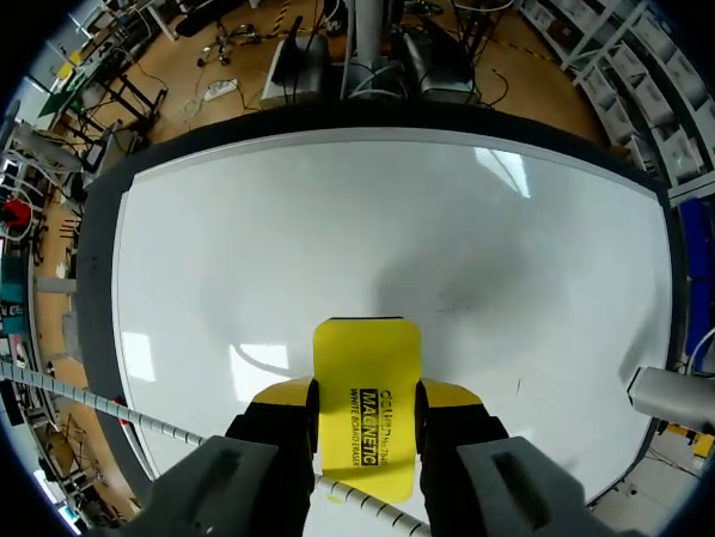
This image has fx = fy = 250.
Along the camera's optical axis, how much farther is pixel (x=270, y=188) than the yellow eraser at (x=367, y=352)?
10.4 centimetres
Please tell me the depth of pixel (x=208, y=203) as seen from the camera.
20.5 centimetres
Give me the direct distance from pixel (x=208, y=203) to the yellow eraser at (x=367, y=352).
20.5 centimetres
